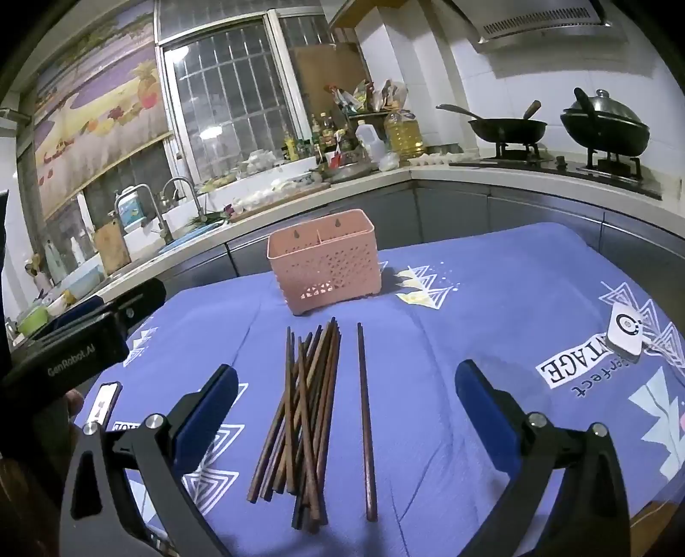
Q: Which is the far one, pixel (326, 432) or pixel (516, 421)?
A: pixel (326, 432)
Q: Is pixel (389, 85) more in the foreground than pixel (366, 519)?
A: no
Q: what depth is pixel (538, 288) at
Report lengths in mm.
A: 317
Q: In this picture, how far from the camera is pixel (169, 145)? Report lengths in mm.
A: 1012
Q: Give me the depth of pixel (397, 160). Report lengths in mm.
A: 1077
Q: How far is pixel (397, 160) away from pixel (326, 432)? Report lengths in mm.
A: 1156
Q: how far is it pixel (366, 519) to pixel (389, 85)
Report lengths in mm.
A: 1594
